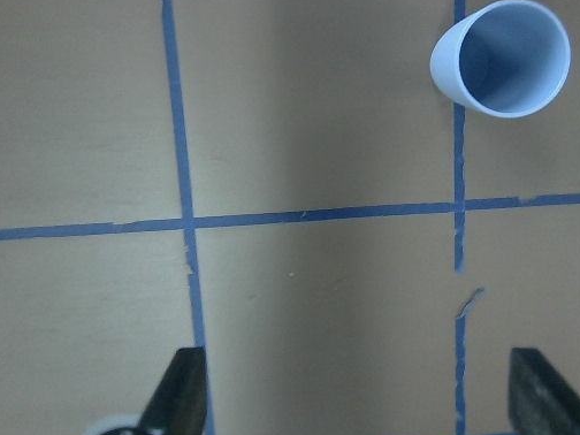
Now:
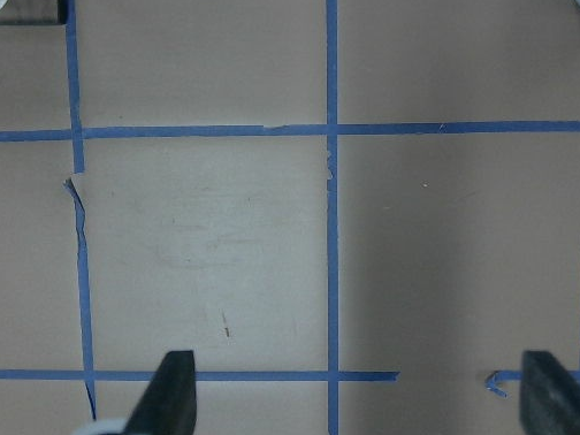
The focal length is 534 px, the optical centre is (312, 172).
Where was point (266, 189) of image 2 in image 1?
[123, 288]
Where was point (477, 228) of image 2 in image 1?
[346, 313]
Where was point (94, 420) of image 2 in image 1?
out of view
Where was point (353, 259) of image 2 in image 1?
[222, 352]
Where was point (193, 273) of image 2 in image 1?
[53, 377]
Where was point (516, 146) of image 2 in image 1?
[381, 230]
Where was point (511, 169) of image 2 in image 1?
[377, 253]
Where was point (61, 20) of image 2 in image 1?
out of view
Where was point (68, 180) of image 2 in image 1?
out of view
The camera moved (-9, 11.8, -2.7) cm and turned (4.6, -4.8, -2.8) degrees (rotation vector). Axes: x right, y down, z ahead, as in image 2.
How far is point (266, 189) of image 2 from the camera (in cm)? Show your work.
Same point in image 1: (123, 288)
Lens distortion: small
Without the rotation = (123, 288) rotated by (-4.6, 4.8, 2.8) degrees = (162, 322)
Parallax in y = 322 − 189 = 133 px
Pixels from centre = 322 − 172 = 150 px
Depth = (focal length × move down − pixels from centre × move ahead) / parallax = (534 × 11.8 − 150 × (-2.7)) / 133 = (6301.2 − (-405)) / 133 = 6706.2 / 133 = 50.4 cm
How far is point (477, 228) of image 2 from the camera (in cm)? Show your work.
Same point in image 1: (346, 313)
Lens distortion: small
Without the rotation = (346, 313) rotated by (-4.6, 4.8, 2.8) degrees = (384, 364)
Parallax in y = 364 − 228 = 136 px
Pixels from centre = 364 − 172 = 192 px
Depth = (focal length × move down − pixels from centre × move ahead) / parallax = (534 × 11.8 − 192 × (-2.7)) / 136 = (6301.2 − (-518.4)) / 136 = 6819.6 / 136 = 50.1 cm
